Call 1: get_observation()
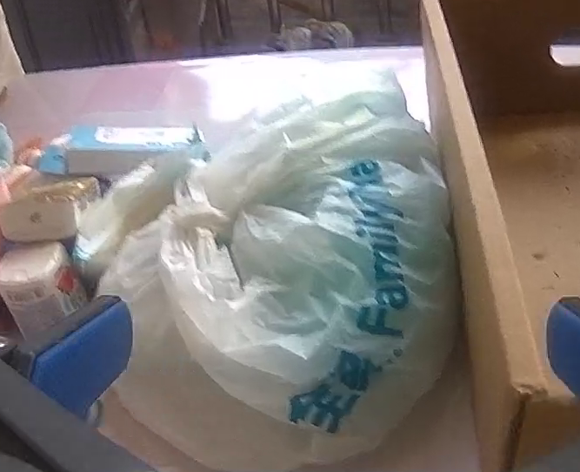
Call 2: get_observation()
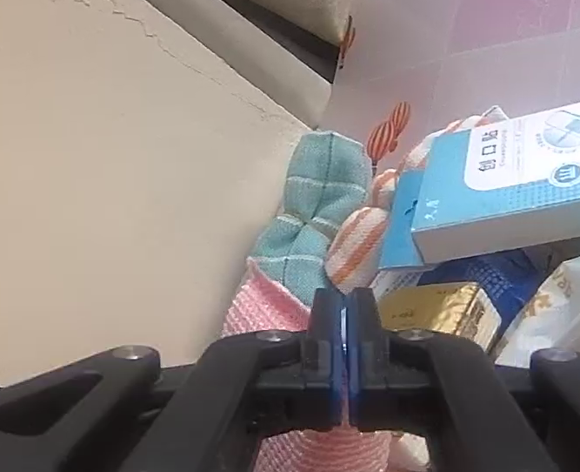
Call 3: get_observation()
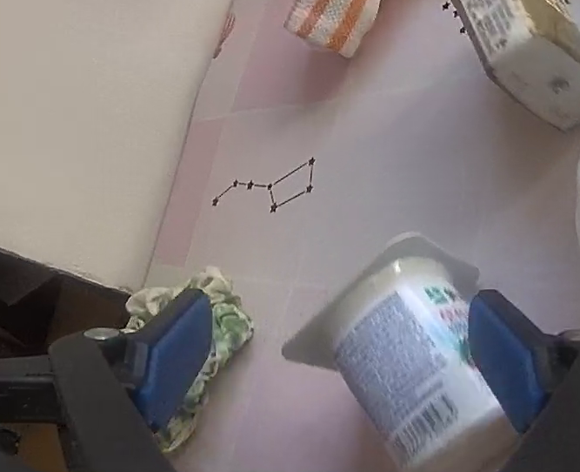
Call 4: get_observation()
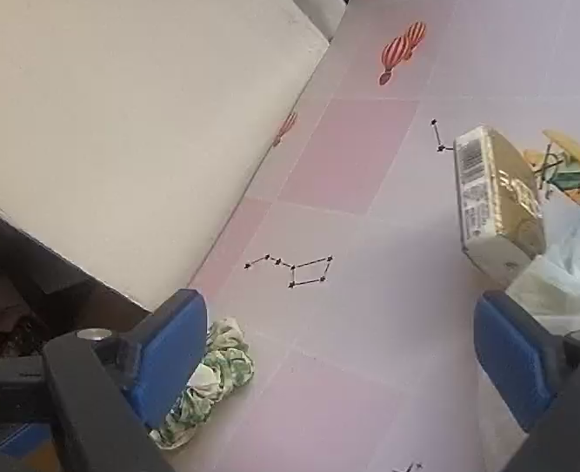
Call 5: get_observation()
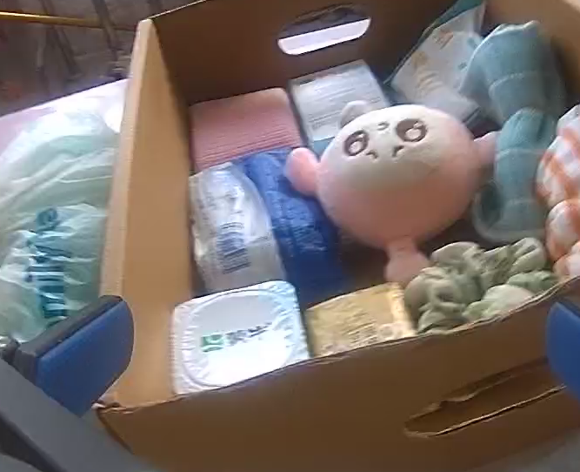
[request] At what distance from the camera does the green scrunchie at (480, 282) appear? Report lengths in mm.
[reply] Maybe 328 mm.
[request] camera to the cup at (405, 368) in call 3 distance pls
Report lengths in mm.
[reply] The camera is 179 mm from the cup at (405, 368) in call 3.
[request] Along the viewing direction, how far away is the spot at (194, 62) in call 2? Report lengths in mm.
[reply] 436 mm, roughly.
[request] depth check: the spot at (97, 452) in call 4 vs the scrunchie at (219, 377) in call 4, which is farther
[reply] The scrunchie at (219, 377) in call 4 is further away.
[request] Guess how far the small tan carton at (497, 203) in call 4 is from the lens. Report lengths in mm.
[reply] Somewhere near 291 mm.
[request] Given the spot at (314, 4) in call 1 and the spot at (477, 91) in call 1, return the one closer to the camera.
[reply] the spot at (477, 91) in call 1
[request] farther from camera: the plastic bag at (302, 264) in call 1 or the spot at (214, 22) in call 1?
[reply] The spot at (214, 22) in call 1 is the farther one.
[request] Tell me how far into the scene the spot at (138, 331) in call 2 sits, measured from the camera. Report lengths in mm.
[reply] About 428 mm from the camera.
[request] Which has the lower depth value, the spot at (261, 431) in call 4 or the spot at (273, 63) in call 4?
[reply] the spot at (261, 431) in call 4
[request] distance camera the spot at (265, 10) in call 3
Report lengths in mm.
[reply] Roughly 408 mm.
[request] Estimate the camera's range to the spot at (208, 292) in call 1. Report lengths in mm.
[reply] I'd say 289 mm.
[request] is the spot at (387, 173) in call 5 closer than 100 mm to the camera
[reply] No
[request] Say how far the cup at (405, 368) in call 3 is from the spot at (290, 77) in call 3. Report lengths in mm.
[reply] Roughly 228 mm.
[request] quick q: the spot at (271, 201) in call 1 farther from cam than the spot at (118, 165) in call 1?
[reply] No
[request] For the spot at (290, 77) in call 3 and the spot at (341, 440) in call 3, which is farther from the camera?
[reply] The spot at (290, 77) in call 3, I'd say.
